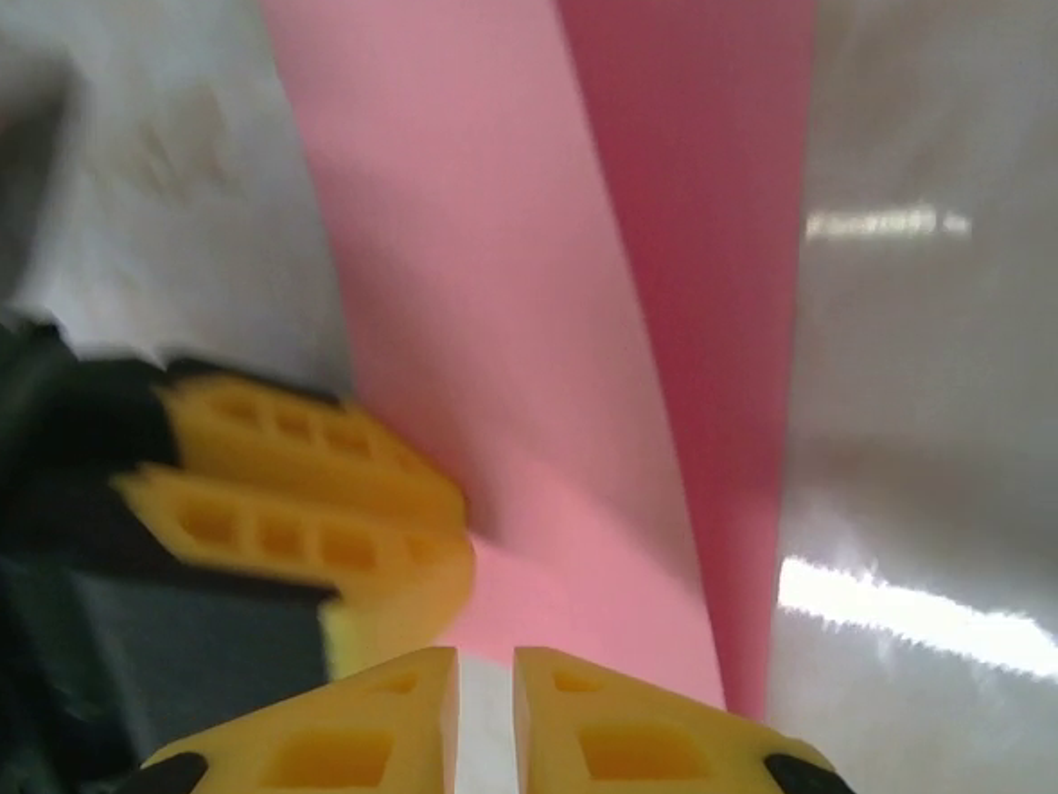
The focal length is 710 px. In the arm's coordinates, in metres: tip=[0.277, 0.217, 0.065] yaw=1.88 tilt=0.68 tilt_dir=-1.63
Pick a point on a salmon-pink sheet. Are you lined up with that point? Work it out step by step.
Salmon-pink sheet: pixel (502, 345)
Going straight down, the gripper lands at: (641, 557)
Gap right in the picture ≈ -0.029 m
Gap up in the picture ≈ 0.037 m
Picture right, in the arm's axes = (cos(yaw), sin(yaw)) = (cos(1.88), sin(1.88)) = (-0.304, 0.953)
Picture up, in the arm's axes = (-sin(yaw), cos(yaw)) = (-0.953, -0.304)
Move = gap right × picture right + gap up × picture up = -0.029 × (-0.304, 0.953) + 0.037 × (-0.953, -0.304) = (-0.026, -0.039) m
Target = tip + move = (0.277, 0.217) + (-0.026, -0.039) = (0.251, 0.178) m
Distance to move = √((-0.026)² + (-0.039)²) = 0.047 m
Lined up (within 0.02 m)? 0.047 ≥ 0.02, so no
